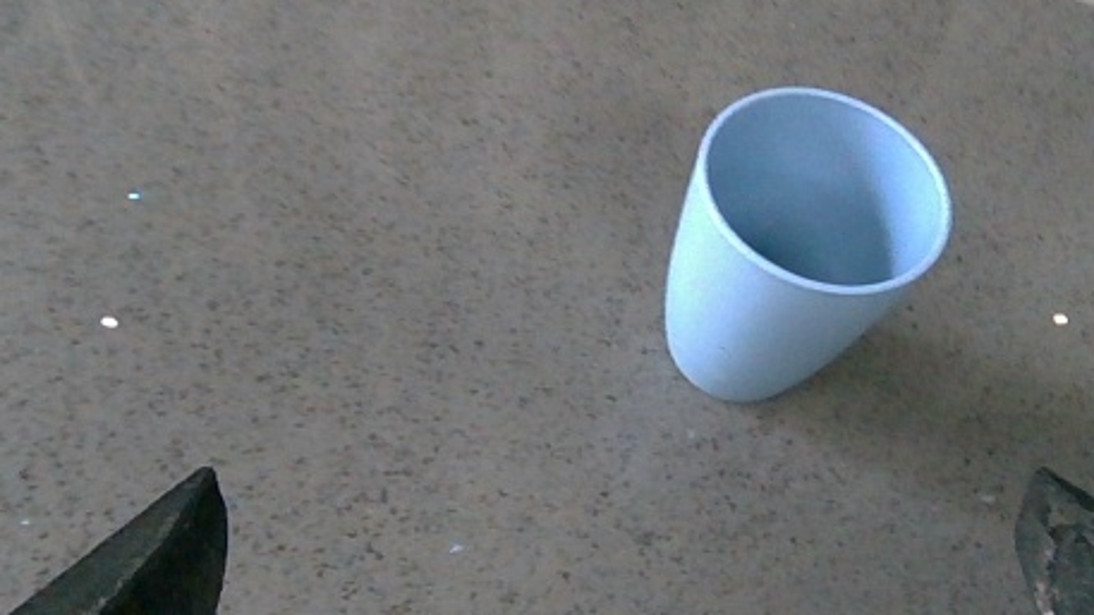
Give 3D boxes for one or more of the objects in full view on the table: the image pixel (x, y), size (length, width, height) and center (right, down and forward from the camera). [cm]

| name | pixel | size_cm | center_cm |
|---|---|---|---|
| light blue cup | [807, 216] | [7.8, 7.5, 10.2] | [7.8, -1.0, 32.9] |

